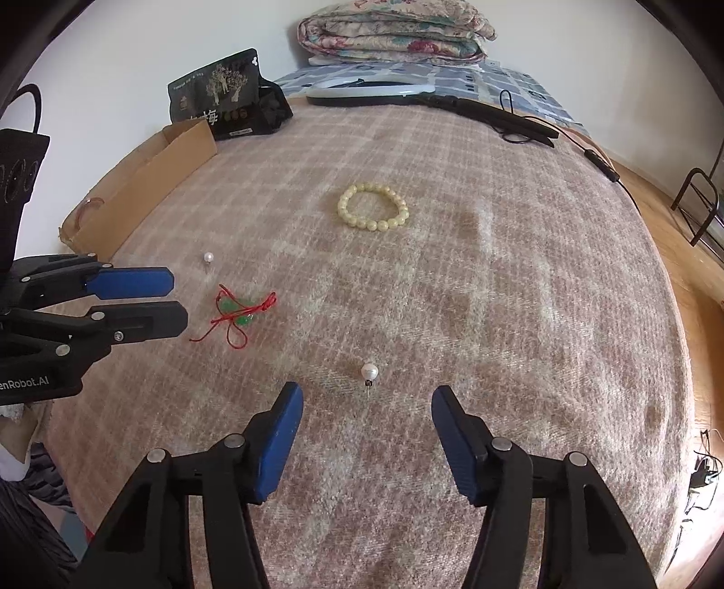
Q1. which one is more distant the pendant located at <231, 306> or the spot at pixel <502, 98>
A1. the spot at pixel <502, 98>

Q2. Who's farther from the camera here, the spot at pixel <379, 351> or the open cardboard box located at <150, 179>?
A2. the open cardboard box located at <150, 179>

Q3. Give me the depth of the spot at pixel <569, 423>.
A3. ~11.8 centimetres

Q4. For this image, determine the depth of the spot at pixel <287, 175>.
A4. ~25.8 centimetres

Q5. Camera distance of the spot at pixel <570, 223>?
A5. ~19.5 centimetres

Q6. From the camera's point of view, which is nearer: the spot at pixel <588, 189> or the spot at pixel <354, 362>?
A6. the spot at pixel <354, 362>

